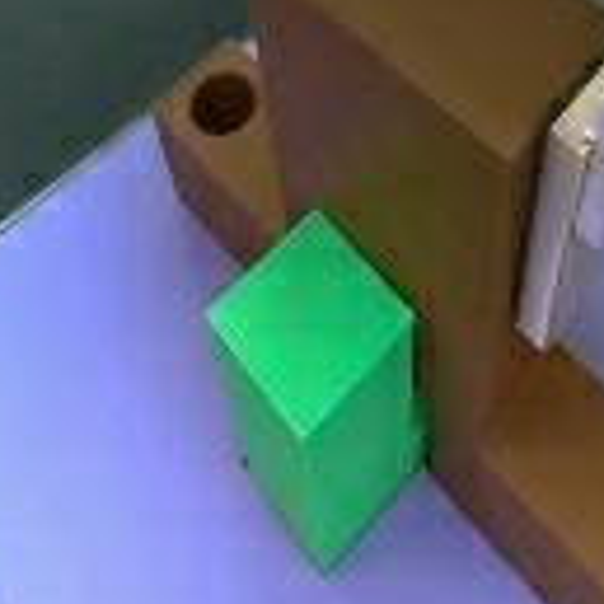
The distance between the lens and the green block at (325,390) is 5.5 inches.
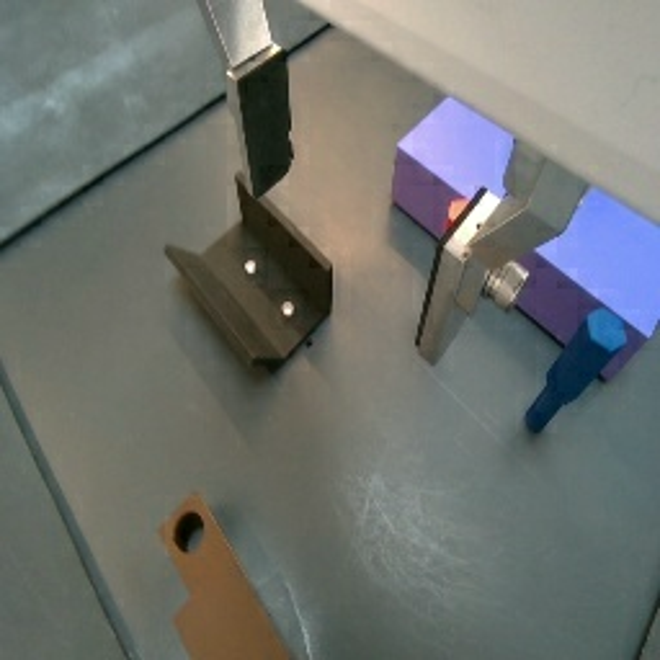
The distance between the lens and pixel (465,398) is 12.7 inches.
